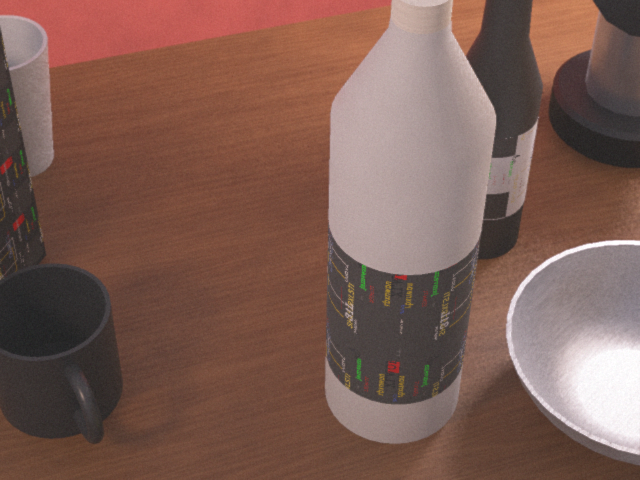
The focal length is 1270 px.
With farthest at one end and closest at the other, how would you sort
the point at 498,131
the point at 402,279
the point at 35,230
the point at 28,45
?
1. the point at 28,45
2. the point at 35,230
3. the point at 498,131
4. the point at 402,279

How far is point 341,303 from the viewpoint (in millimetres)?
743

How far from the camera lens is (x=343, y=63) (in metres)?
1.093

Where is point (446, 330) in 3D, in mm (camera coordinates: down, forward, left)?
(53, 744, -74)

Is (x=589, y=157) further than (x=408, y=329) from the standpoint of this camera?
Yes

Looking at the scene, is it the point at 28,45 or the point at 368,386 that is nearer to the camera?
the point at 368,386

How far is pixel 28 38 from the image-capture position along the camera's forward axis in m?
0.953

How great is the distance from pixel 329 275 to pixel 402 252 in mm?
75

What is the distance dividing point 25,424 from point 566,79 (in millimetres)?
507

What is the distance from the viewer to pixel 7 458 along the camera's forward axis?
31.38 inches

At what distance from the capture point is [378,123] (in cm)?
64.4

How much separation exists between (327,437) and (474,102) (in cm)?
26.4

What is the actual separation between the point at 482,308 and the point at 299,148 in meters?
0.215

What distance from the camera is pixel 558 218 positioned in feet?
3.143

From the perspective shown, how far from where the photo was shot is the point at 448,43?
2.079 ft

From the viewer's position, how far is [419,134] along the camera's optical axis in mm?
640

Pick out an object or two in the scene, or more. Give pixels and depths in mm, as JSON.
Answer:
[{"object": "bottle", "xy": [404, 227], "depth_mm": 674}]

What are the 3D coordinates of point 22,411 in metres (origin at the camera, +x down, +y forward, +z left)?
(0.107, 0.793, 0.186)
